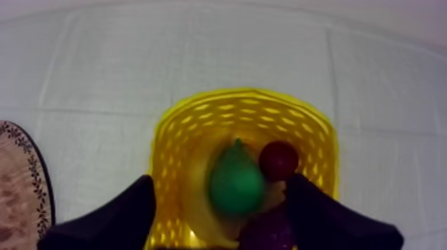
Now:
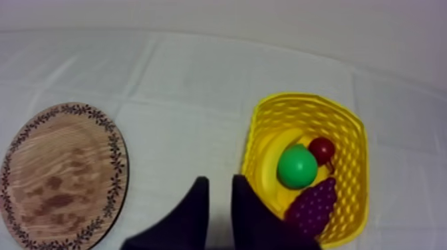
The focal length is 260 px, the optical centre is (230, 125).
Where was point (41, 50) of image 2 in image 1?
out of view
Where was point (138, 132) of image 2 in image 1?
[56, 149]
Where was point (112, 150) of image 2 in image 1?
[32, 176]
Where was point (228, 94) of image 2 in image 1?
[152, 82]
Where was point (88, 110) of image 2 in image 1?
[7, 128]
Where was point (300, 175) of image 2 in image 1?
[243, 201]
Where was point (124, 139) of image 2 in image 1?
[44, 160]
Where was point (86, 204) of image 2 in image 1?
[23, 238]
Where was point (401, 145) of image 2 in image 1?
[393, 128]
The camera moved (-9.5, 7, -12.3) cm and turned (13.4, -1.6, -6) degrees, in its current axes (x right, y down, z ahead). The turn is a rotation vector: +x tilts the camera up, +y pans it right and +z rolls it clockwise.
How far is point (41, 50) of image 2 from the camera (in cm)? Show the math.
In image 1: out of view, so can't triangulate
Depth by eye ≈ 52.9 cm
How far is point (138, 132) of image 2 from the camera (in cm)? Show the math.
In image 1: (56, 149)
Lens distortion: too large to triangulate
Depth by eye ≈ 43.7 cm
